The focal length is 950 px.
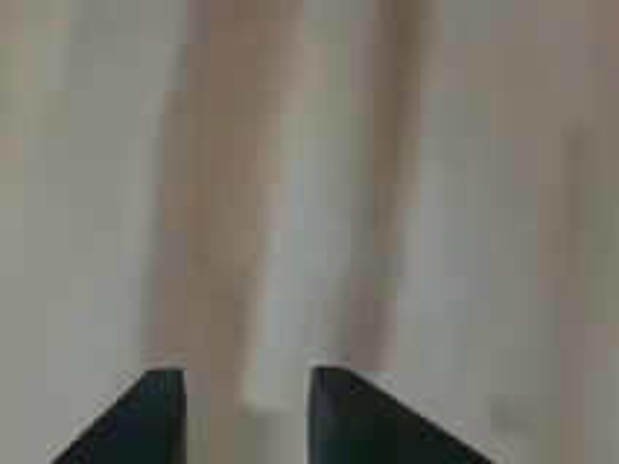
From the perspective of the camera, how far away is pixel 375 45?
349 mm

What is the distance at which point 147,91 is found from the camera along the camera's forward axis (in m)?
0.34

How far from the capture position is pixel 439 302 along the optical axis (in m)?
0.32

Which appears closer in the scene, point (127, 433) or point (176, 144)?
point (127, 433)

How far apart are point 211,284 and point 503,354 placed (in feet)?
0.32

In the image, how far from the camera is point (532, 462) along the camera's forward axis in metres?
0.30

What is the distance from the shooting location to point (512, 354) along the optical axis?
1.025 feet

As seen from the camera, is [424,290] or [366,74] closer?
[424,290]

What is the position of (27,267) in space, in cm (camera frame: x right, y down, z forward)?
(-9.7, 1.2, 31.6)

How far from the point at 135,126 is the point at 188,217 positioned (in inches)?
1.58

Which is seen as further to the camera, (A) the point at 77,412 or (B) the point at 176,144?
(B) the point at 176,144

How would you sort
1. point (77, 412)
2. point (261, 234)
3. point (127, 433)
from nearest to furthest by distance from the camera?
point (127, 433) → point (77, 412) → point (261, 234)

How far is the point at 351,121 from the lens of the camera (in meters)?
0.34

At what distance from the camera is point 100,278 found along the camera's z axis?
316mm

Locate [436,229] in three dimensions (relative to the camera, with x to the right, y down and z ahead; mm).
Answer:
(41, -1, 326)

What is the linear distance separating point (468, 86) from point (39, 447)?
192 mm

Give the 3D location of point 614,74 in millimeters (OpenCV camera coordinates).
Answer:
(104, -55, 347)

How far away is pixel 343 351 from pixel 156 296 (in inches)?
2.53

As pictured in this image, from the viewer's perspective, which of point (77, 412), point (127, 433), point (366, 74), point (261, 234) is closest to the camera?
point (127, 433)

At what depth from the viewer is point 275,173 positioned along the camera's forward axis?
331mm

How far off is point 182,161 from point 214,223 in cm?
2.6

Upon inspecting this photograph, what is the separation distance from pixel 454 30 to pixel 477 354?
0.12 meters

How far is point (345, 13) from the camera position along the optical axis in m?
0.35
